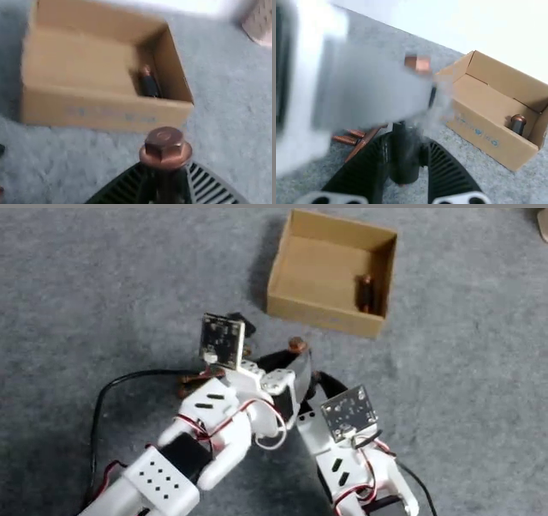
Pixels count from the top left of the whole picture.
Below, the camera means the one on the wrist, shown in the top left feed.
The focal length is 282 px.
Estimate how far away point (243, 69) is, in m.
0.469
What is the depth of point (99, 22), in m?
0.344
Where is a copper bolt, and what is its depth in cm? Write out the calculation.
Pixel: (166, 148)
Endpoints: (144, 141), (190, 156)
Size in pixels = sqrt((190 - 144)^2 + (156 - 141)^2) = 48 px
Actual size: about 2.0 cm
Distance from the camera = focal length * actual size / size in pixels = 282 * 2.0 / 48 = 11.8 cm
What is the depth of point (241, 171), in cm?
31.8
